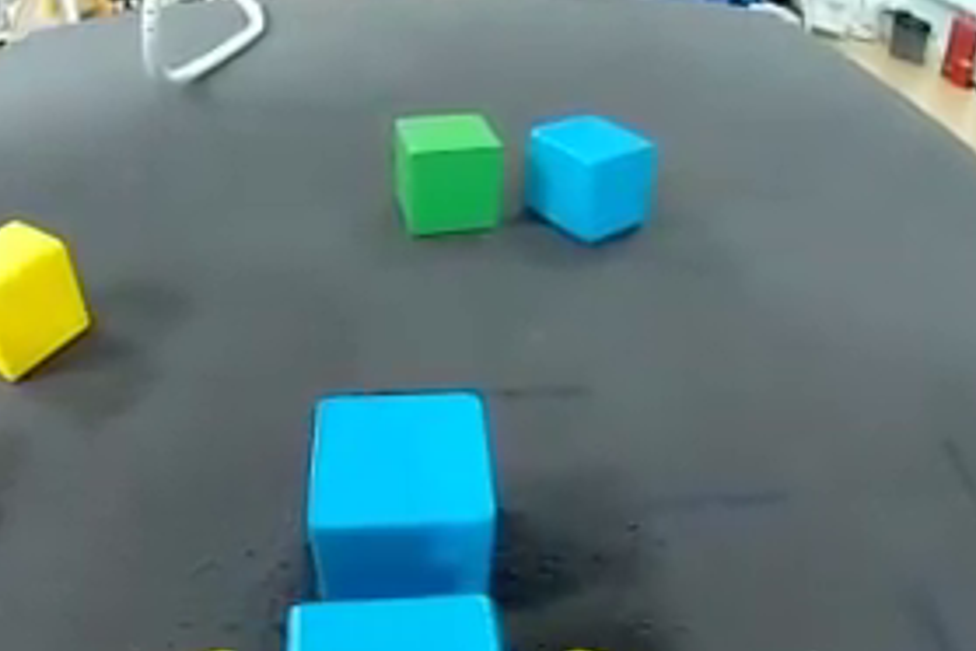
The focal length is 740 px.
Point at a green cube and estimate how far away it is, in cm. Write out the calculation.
Location: (449, 152)
Edges: (397, 176), (501, 176)
Size in pixels = 501 - 397 = 104 px
Actual size ≈ 3.3 cm
Distance = focal length · actual size / size in pixels = 740 · 3.3 / 104 = 23.5 cm
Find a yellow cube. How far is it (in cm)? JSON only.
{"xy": [12, 285], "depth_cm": 17.2}
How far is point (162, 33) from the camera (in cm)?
45.5
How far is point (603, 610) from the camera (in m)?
0.134
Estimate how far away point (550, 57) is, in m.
0.385
